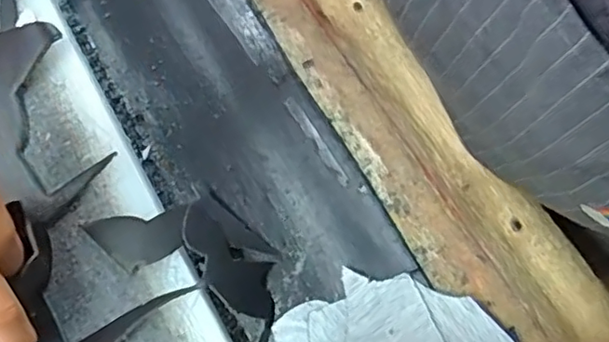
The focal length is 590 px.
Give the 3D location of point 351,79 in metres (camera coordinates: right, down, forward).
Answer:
(0.038, -0.073, 0.473)

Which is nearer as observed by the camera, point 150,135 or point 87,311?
point 87,311

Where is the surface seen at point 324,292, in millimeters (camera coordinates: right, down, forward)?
(15, 90, 440)

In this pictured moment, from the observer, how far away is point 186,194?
0.470 metres

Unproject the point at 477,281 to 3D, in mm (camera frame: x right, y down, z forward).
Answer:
(124, 79, 424)

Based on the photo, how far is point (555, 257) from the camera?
39.0 cm

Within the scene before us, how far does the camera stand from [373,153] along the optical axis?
0.456 metres

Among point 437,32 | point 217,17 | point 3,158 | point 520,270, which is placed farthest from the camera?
point 217,17

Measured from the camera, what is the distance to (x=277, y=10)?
19.66 inches

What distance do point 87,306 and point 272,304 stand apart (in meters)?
0.130

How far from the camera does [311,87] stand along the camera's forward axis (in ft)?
1.572

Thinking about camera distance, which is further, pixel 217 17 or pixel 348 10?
pixel 217 17

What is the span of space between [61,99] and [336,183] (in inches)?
8.84

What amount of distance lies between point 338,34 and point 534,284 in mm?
235

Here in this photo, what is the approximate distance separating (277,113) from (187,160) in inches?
3.22

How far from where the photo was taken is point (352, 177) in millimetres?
446

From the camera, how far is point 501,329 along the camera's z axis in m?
0.398

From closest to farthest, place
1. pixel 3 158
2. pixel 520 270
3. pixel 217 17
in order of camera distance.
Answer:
1. pixel 520 270
2. pixel 3 158
3. pixel 217 17

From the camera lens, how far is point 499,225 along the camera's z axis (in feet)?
1.319

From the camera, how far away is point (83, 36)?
1.699ft

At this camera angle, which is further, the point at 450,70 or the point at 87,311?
the point at 87,311

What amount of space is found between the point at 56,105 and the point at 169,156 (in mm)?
94

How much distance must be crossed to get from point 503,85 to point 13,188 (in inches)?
14.38
